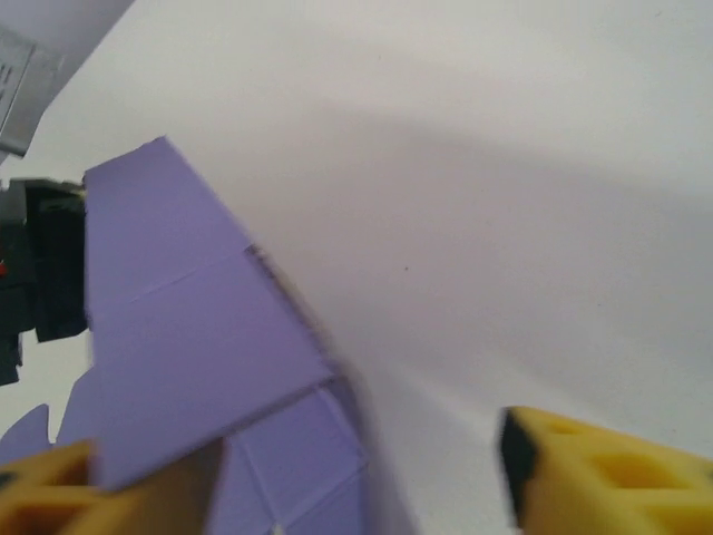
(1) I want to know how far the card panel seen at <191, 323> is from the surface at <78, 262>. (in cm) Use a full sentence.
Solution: Taking depth into account, the card panel seen at <191, 323> and the surface at <78, 262> are 12.4 centimeters apart.
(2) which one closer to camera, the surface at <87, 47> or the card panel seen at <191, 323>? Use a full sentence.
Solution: Of the surface at <87, 47> and the card panel seen at <191, 323>, the camera is closer to the card panel seen at <191, 323>.
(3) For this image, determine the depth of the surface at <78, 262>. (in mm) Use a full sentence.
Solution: From the lens, the surface at <78, 262> is about 185 millimeters away.
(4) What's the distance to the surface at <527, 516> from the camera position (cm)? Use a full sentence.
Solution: The camera is separated from the surface at <527, 516> by 7.3 centimeters.
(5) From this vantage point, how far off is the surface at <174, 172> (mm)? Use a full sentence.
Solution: In camera coordinates, the surface at <174, 172> has a depth of 160 millimeters.
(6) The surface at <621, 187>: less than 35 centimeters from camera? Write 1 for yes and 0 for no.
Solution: 1
